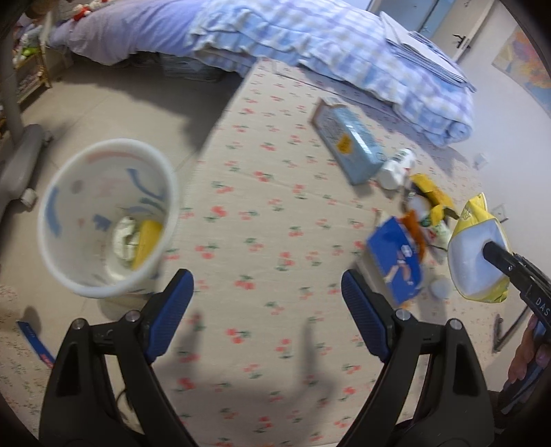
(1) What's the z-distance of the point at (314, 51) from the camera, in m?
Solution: 0.297
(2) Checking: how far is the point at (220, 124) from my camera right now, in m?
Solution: 0.241
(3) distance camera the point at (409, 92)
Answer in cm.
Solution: 29.3
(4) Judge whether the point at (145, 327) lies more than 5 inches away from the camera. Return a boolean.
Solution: false
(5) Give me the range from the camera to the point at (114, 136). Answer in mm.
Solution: 549
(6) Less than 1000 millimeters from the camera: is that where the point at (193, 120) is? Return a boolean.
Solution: true
